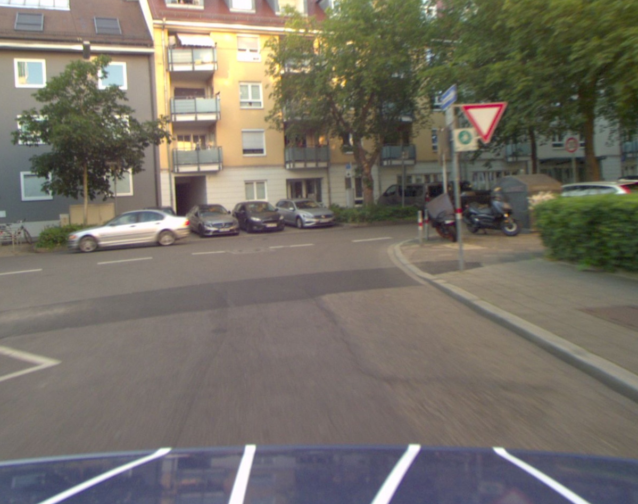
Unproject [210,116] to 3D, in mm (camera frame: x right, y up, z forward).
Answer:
(-6167, 7541, 25991)

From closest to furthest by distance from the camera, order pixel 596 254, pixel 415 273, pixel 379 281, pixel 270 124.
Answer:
pixel 596 254 → pixel 379 281 → pixel 415 273 → pixel 270 124

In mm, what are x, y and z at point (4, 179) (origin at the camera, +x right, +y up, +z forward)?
(-15925, 3585, 22219)

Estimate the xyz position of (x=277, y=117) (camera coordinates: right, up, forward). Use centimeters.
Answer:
(-235, 720, 2543)

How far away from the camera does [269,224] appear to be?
75.5 feet

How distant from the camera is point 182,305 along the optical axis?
25.4 ft

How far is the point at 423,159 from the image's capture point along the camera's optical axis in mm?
33670

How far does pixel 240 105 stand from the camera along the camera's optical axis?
90.5 feet

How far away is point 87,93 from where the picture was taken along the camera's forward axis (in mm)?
19113

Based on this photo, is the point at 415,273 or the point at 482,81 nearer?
the point at 415,273

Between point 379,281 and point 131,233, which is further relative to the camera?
point 131,233

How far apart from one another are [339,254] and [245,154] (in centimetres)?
1715

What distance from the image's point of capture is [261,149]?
28.9m

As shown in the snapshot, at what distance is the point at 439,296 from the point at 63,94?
18288mm

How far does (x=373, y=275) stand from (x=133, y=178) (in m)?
19.2

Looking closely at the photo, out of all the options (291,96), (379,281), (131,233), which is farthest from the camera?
(291,96)

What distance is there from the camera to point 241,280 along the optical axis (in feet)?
32.1

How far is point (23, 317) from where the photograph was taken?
7357mm

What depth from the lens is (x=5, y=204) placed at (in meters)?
22.4

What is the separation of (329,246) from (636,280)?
28.7 feet

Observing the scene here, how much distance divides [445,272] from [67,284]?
803cm

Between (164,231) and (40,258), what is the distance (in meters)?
4.38
